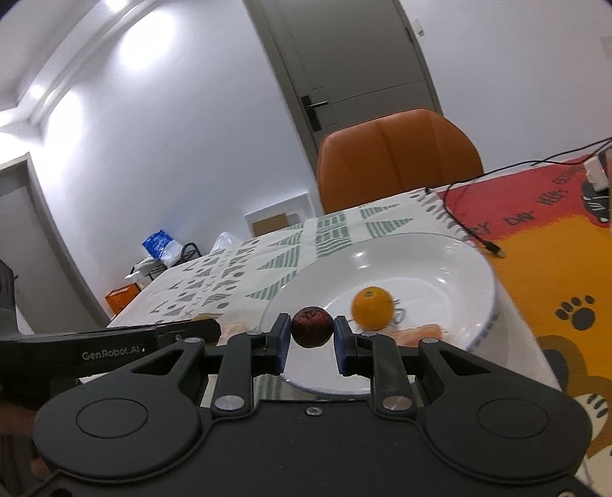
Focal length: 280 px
the dark red fruit seen at [312, 326] distance from viewpoint - 0.125 metres
pixel [442, 84] vs the red-and-orange mat seen at [555, 268] farther - pixel [442, 84]
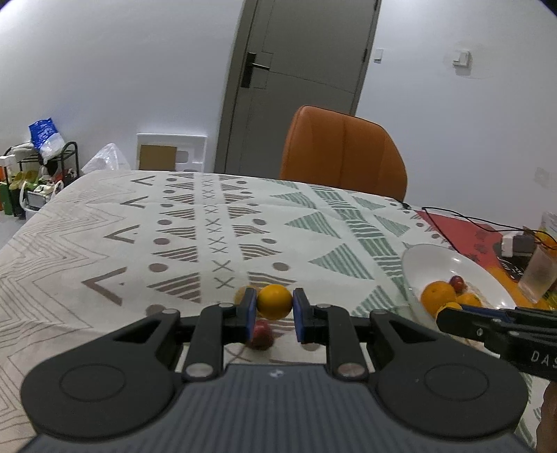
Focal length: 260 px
the orange chair seen at [343, 153] distance from viewpoint - 0.797 metres
the red mat seen at [467, 233] vs the red fruit seen at [261, 334] farther - the red mat
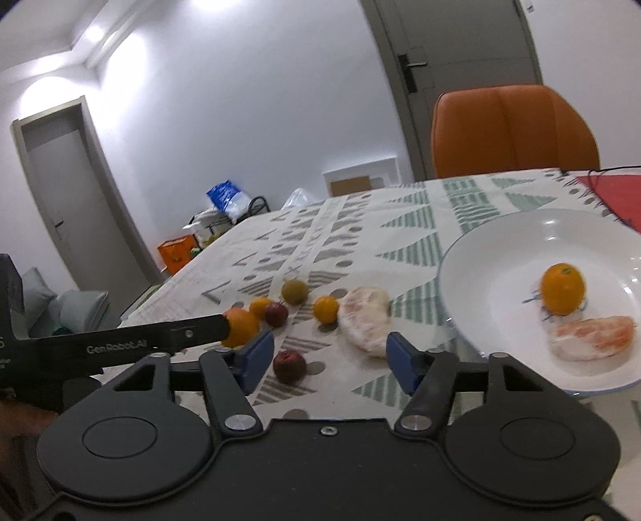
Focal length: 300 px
the white plate seen at [481, 257] distance from viewpoint - 0.235 metres
pixel [284, 153] vs pixel [142, 196] farther - pixel [142, 196]
